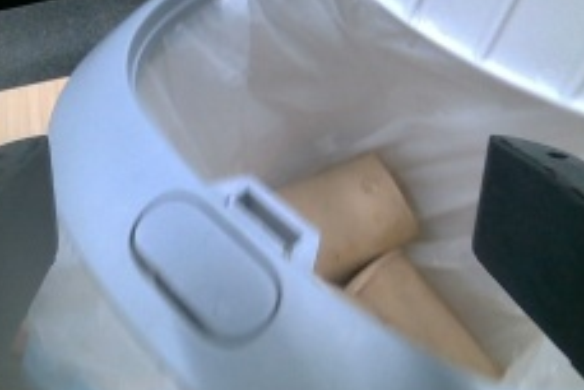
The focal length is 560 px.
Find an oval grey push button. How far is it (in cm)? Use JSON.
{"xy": [218, 284], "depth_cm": 12.8}
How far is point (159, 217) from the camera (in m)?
0.14
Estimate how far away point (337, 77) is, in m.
0.28
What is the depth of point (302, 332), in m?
0.12
